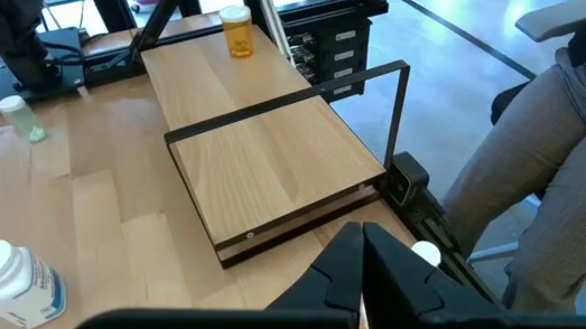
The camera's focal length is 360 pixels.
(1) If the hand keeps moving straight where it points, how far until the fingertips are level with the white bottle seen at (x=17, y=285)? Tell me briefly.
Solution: 0.151m more.
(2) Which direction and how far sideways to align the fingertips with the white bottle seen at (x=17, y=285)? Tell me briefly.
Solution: My estimate is 0.268m to the left.
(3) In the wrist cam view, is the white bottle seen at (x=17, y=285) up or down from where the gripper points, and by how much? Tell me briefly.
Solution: The white bottle seen at (x=17, y=285) is 0.131m down.
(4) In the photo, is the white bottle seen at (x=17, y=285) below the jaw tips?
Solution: Yes.
